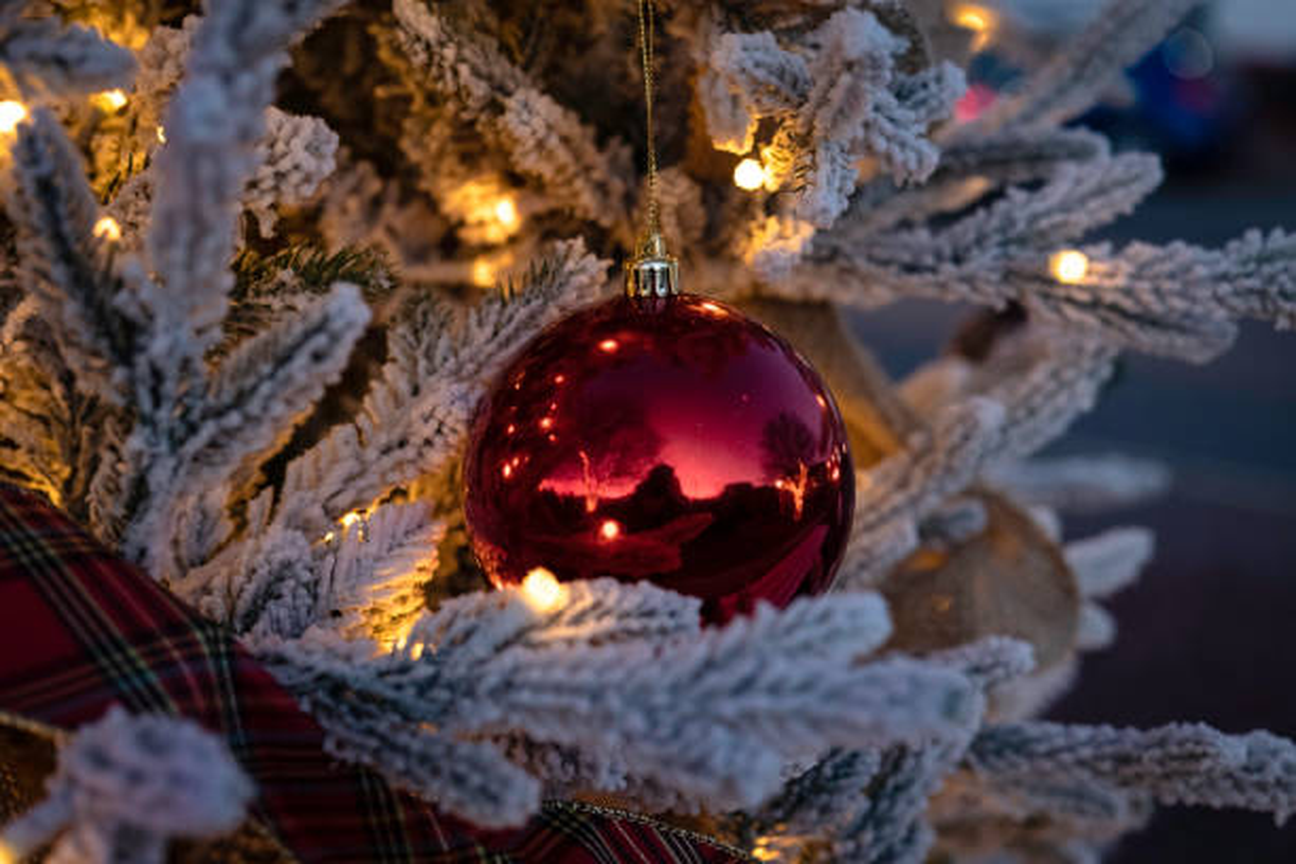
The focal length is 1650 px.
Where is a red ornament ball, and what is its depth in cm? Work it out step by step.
Pixel: (663, 456)
Opposite edges: (473, 435), (854, 486)
Span in pixels = √((854 - 473)² + (486 - 435)²) = 384 px
Physical span ≈ 8.0 cm
Depth = focal length · physical span / span in pixels = 1650 · 8.0 / 384 = 34.4 cm
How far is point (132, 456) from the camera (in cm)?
29.9
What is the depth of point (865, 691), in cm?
26.9
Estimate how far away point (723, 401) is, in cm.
34.0
